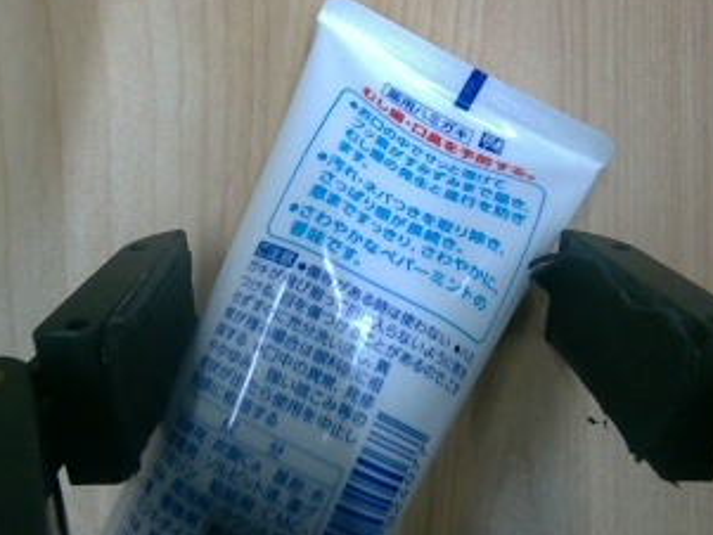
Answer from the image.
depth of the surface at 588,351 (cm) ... 8.4
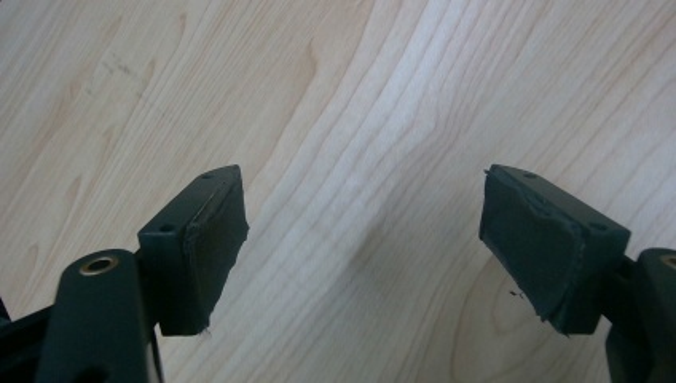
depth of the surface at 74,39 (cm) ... 25.0
